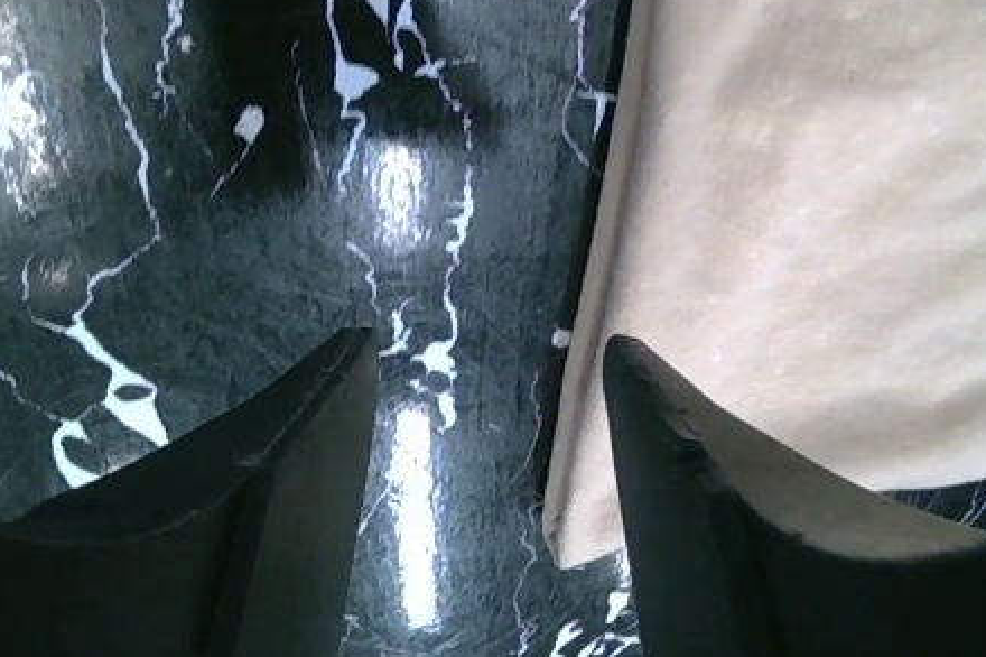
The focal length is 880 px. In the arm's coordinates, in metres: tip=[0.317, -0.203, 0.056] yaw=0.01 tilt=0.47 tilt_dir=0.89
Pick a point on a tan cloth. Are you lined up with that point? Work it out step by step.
Tan cloth: at (908, 214)
Spot straight below the gripper: (426, 237)
Gap right in the picture ≈ 0.121 m
Gap up in the picture ≈ -0.007 m (as if seen from straight overhead; perspective puts the point's pixel above the landing spot)
Picture right, in the arm's axes = (cos(yaw), sin(yaw)) = (cos(0.01), sin(0.01)) = (1.000, 0.010)
Picture up, in the arm's axes = (-sin(yaw), cos(yaw)) = (-0.010, 1.000)
Move = gap right · picture right + gap up · picture up = 0.121 · (1.000, 0.010) + (-0.007) · (-0.010, 1.000) = (0.121, -0.006) m
New position = tip + move = (0.317, -0.203) + (0.121, -0.006) = (0.438, -0.209) m
Length of the move = √(0.121² + (-0.006)²) = 0.121 m
Lined up (within 0.02 m)? 0.121 ≥ 0.02, so no
